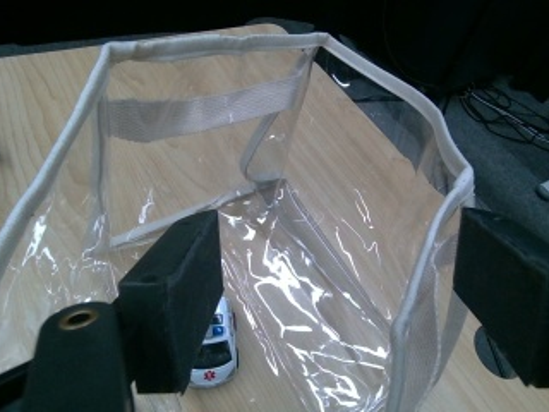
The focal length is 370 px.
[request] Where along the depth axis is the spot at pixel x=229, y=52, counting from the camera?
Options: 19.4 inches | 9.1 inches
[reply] 9.1 inches
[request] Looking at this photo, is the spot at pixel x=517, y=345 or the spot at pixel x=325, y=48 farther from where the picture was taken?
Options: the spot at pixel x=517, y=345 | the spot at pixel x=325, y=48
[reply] the spot at pixel x=325, y=48
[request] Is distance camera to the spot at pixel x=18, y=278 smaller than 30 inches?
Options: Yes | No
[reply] Yes
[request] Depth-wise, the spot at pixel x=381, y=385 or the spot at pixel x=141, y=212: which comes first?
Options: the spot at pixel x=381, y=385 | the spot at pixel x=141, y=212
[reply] the spot at pixel x=381, y=385
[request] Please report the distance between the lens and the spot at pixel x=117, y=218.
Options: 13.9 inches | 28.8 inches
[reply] 13.9 inches
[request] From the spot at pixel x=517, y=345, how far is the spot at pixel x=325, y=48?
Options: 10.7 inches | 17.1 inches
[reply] 10.7 inches
